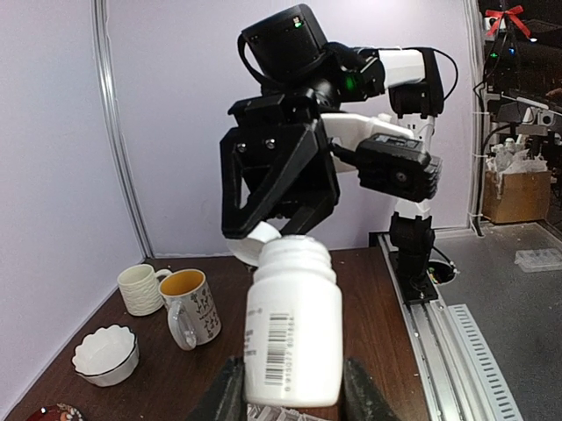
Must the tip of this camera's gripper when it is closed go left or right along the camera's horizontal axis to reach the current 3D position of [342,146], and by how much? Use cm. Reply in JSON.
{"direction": "right", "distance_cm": 3.8}

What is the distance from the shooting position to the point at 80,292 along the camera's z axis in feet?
1.964

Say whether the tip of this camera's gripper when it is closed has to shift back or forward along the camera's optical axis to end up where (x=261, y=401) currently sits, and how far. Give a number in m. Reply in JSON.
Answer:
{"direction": "back", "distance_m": 0.023}

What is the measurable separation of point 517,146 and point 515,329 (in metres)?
0.516

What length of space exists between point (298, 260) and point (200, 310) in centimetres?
42.9

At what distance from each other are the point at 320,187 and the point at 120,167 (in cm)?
81.2

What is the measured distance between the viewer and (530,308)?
1.373ft

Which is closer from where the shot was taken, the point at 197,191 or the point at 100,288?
the point at 100,288

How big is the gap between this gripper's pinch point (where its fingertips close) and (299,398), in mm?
25

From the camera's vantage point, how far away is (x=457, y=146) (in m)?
0.684

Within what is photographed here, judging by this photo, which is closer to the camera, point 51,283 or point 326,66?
point 326,66

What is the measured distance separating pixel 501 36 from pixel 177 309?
796 millimetres

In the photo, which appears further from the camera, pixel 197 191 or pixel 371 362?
pixel 197 191

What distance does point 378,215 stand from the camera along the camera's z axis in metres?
0.794

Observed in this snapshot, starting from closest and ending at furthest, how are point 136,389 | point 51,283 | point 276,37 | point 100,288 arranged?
point 276,37, point 136,389, point 51,283, point 100,288

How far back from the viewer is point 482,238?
69.2 cm

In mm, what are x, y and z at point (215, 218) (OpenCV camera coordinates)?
(-217, -3, 853)

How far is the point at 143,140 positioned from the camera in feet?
2.577

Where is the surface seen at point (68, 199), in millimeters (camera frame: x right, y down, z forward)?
(-550, -51, 598)

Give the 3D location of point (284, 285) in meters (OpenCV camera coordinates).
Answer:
(-0.002, 0.020, 0.088)

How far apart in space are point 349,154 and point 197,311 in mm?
385

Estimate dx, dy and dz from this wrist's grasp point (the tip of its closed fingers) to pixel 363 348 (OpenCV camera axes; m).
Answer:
(0.122, 0.159, 0.351)

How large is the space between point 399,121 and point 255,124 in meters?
0.390

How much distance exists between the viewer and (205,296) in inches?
18.89

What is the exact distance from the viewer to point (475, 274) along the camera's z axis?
559 millimetres

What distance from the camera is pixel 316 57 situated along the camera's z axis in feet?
0.784

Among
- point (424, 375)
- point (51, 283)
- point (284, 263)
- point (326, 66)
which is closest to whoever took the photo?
point (284, 263)
